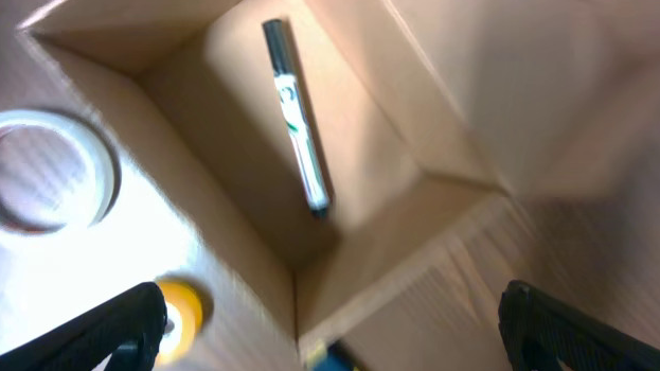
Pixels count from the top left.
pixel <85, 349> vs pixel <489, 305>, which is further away That's pixel <489, 305>.
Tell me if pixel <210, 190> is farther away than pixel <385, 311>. nope
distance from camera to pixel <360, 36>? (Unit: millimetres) The depth is 203 mm.
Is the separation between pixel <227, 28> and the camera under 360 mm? yep
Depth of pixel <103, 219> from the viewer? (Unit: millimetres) Depth: 251 mm.
